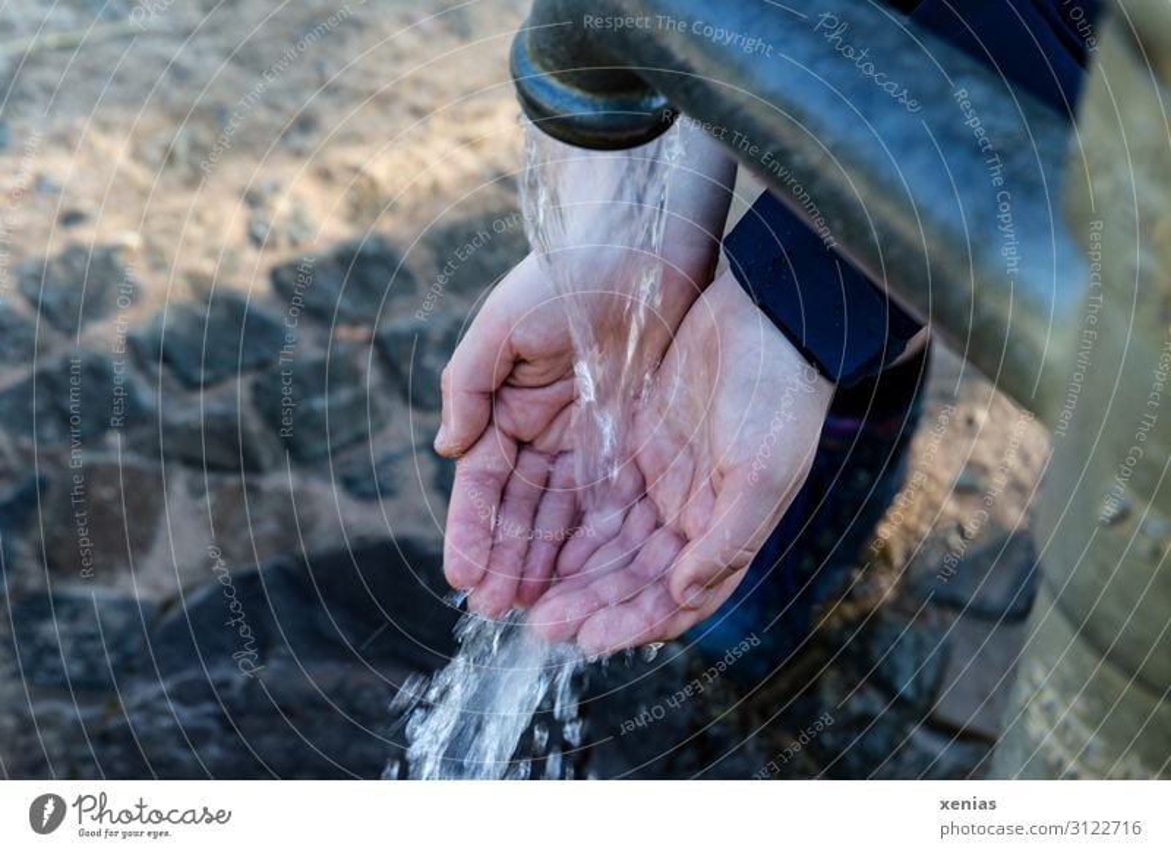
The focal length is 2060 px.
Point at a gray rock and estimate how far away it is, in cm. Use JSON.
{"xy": [212, 338], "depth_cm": 139.1}
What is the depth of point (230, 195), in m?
1.429
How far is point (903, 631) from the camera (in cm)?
131.2
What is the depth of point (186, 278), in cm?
140.6
